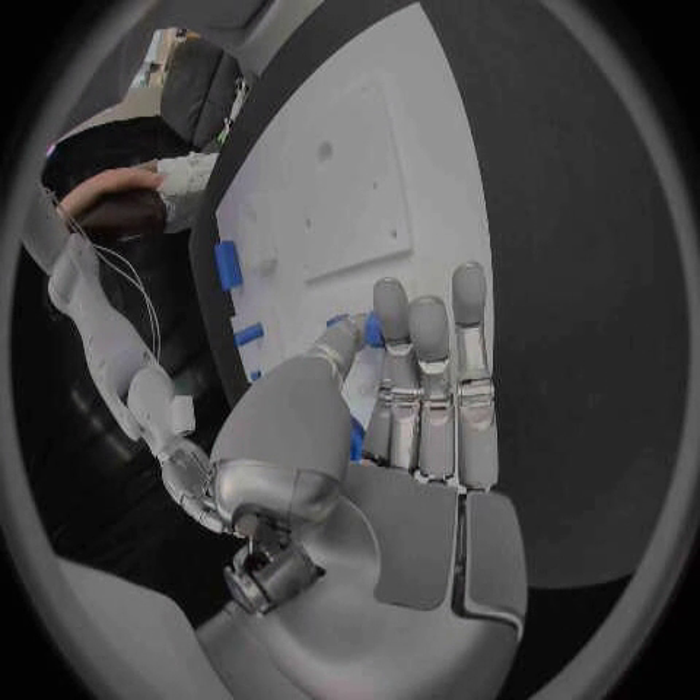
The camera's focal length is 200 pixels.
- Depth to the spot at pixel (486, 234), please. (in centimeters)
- 9.5 centimeters
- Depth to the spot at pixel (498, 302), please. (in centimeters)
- 10.5 centimeters
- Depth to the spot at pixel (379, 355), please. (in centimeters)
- 16.4 centimeters
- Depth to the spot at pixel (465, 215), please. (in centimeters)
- 9.8 centimeters
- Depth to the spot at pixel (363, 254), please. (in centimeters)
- 13.6 centimeters
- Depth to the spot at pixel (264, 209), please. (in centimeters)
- 18.1 centimeters
